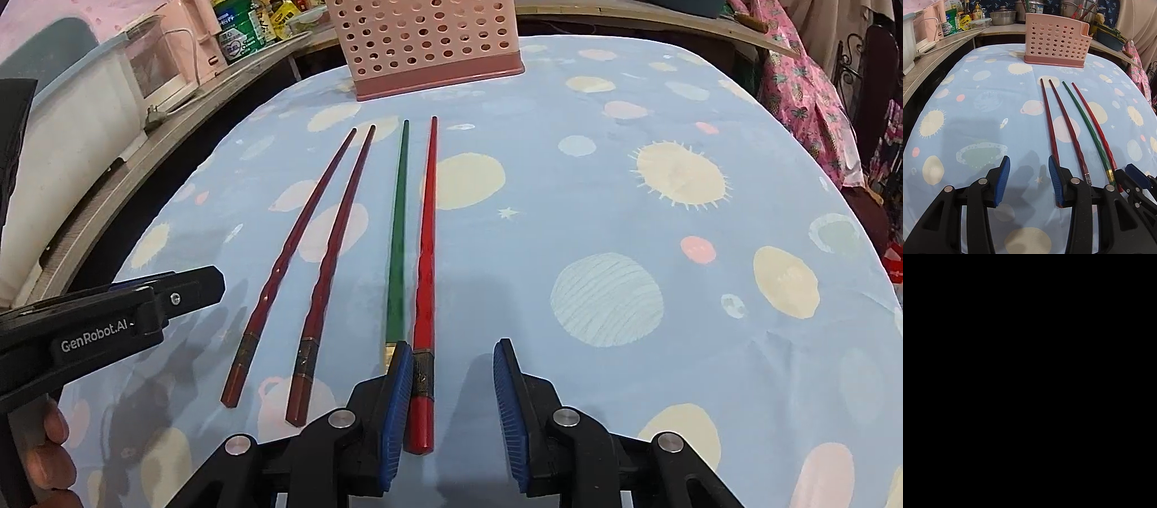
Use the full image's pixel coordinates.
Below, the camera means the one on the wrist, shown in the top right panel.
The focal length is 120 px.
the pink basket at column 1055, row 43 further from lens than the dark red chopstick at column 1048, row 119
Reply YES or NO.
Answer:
YES
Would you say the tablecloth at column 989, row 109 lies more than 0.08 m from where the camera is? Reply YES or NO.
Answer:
YES
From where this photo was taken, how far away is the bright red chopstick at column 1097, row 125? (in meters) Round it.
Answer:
about 0.19 m
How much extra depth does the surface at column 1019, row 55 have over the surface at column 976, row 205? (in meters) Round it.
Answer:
about 0.28 m
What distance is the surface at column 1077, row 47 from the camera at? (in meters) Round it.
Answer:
about 0.26 m
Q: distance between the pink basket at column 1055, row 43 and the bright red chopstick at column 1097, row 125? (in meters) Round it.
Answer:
about 0.23 m
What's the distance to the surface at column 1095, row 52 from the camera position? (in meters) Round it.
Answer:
about 0.58 m
